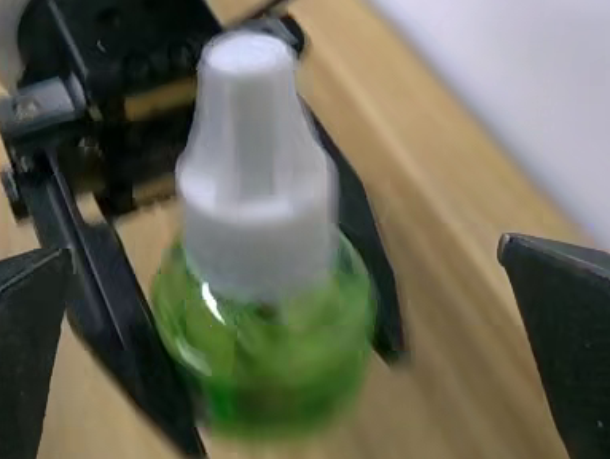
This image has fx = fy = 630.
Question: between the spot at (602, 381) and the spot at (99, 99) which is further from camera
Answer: The spot at (99, 99).

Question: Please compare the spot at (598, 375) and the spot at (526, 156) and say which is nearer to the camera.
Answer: The closer one is the spot at (598, 375).

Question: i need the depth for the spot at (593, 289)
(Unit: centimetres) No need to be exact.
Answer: The spot at (593, 289) sits about 8 centimetres away.

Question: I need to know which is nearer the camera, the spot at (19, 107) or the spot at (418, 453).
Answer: The spot at (19, 107) sits closer.

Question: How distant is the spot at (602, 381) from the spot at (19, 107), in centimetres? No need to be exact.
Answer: Best guess: 13 centimetres.

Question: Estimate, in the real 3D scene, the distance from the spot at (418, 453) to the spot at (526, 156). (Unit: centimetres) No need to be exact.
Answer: About 18 centimetres, straight-line.

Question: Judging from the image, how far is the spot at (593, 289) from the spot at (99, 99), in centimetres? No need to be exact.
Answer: 11 centimetres

